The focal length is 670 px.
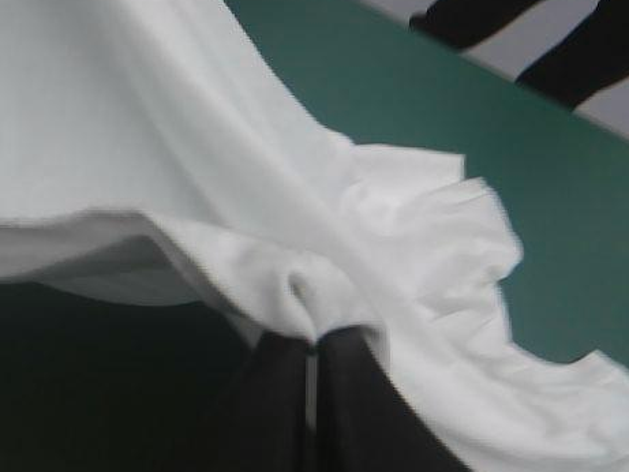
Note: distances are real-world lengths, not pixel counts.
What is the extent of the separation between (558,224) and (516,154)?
79 millimetres

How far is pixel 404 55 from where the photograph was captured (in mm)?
674

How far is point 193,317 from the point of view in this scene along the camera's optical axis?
47.5 cm

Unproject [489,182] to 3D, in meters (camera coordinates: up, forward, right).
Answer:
(0.051, 0.630, 0.163)

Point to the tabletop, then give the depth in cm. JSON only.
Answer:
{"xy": [579, 194], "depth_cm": 66.2}

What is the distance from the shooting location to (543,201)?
2.106 feet

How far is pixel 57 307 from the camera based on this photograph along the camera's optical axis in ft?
1.473

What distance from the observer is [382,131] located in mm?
616

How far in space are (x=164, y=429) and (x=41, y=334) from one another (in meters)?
0.100

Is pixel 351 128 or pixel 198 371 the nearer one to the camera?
pixel 198 371

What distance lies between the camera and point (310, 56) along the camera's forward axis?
631 mm

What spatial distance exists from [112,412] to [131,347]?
0.141 ft

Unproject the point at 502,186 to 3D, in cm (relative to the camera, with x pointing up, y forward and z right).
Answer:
(4.7, 63.4, 17.6)

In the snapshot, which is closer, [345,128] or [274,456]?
[274,456]

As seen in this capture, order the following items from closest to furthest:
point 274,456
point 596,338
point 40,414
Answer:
1. point 274,456
2. point 40,414
3. point 596,338

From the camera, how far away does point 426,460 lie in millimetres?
77

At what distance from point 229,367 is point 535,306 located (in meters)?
0.271

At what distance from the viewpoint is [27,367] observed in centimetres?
42.7
